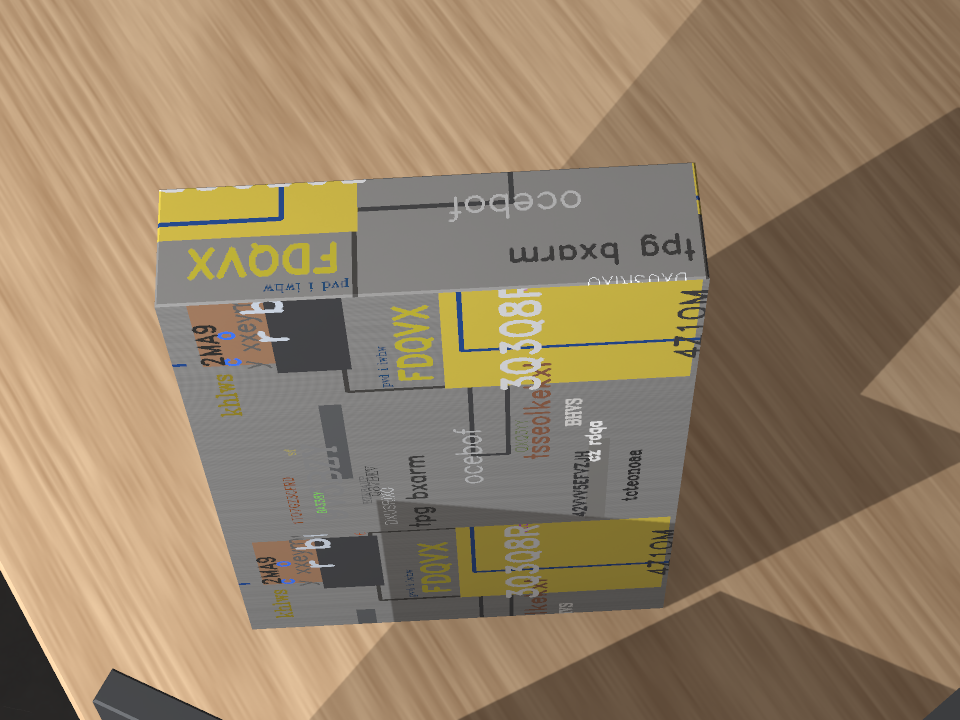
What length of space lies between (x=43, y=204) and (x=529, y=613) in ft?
1.17

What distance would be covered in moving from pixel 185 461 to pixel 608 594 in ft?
0.74

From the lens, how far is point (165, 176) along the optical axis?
110.2 cm

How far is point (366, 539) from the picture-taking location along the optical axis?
2.907 feet

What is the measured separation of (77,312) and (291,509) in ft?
0.84

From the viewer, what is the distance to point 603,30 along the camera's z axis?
1.15 meters

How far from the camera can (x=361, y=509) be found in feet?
2.82

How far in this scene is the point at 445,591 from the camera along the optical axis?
938 mm

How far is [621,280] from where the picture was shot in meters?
0.71

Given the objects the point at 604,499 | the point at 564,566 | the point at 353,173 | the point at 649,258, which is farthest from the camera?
the point at 353,173

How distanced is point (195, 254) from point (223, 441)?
0.10m

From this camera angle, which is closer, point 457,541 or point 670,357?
point 670,357

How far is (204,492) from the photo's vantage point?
1.00m

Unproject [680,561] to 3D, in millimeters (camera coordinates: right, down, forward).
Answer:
(97, 98, 980)

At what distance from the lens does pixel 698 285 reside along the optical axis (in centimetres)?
71.9

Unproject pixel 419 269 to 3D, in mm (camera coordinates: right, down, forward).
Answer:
(-22, -32, 719)

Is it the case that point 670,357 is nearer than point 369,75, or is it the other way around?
point 670,357
